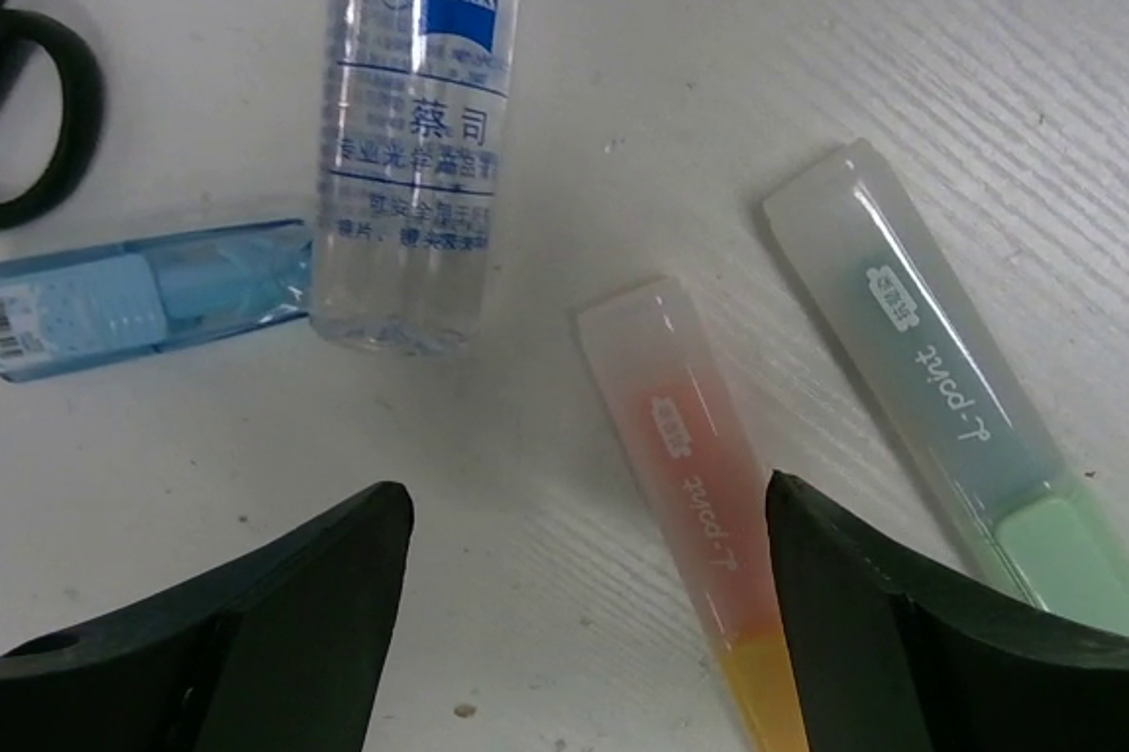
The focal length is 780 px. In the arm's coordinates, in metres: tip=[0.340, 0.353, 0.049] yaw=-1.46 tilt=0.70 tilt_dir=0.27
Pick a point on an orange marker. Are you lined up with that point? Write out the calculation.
Orange marker: at (699, 472)
Where the gripper would land if it went straight down: (600, 469)
Offset right in the picture ≈ 0.021 m
Offset up in the picture ≈ 0.003 m
Picture right, in the arm's axes = (cos(yaw), sin(yaw)) = (cos(-1.46), sin(-1.46)) = (0.111, -0.994)
Picture up, in the arm's axes = (-sin(yaw), cos(yaw)) = (0.994, 0.111)
Move = offset right × picture right + offset up × picture up = 0.021 × (0.111, -0.994) + 0.003 × (0.994, 0.111) = (0.005, -0.021) m
Goal = tip + move = (0.340, 0.353) + (0.005, -0.021) = (0.345, 0.332) m
Distance to move = √(0.005² + (-0.021)²) = 0.022 m
Lined up (within 0.02 m)? 0.022 ≥ 0.02, so no
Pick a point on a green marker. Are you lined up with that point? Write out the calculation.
Green marker: at (849, 226)
Where the gripper would land if it went straight down: (600, 469)
Offset right in the picture ≈ 0.047 m
Offset up in the picture ≈ 0.049 m
Picture right, in the arm's axes = (cos(yaw), sin(yaw)) = (cos(-1.46), sin(-1.46)) = (0.111, -0.994)
Picture up, in the arm's axes = (-sin(yaw), cos(yaw)) = (0.994, 0.111)
Move = offset right × picture right + offset up × picture up = 0.047 × (0.111, -0.994) + 0.049 × (0.994, 0.111) = (0.054, -0.041) m
Goal = tip + move = (0.340, 0.353) + (0.054, -0.041) = (0.394, 0.312) m
Distance to move = √(0.054² + (-0.041)²) = 0.068 m
Lined up (within 0.02 m)? 0.068 ≥ 0.02, so no
